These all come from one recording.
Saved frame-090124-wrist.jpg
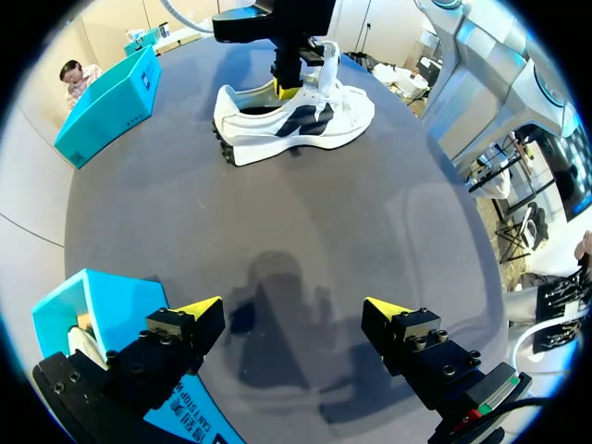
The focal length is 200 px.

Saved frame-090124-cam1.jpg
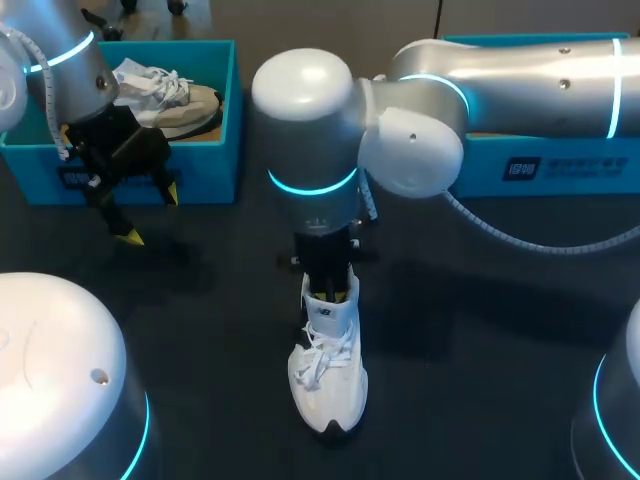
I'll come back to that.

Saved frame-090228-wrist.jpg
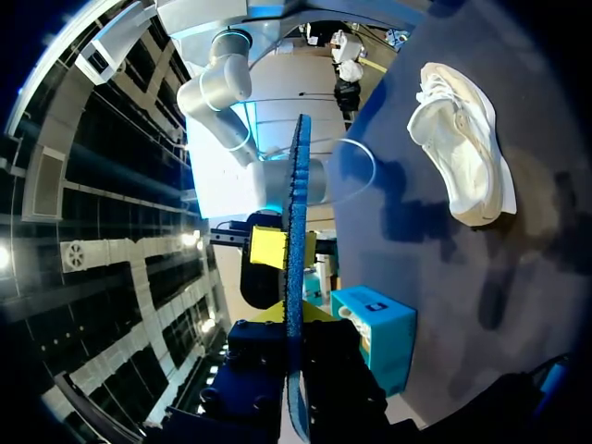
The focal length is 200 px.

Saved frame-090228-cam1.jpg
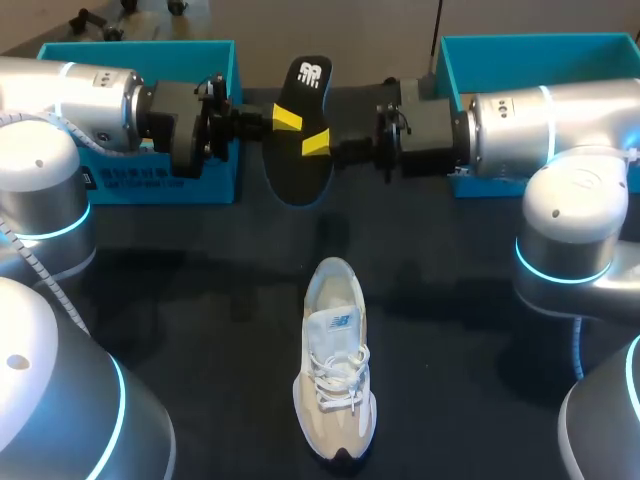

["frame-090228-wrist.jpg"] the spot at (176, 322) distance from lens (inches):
145.1
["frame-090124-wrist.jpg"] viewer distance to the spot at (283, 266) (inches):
9.9
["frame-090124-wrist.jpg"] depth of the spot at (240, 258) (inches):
9.9
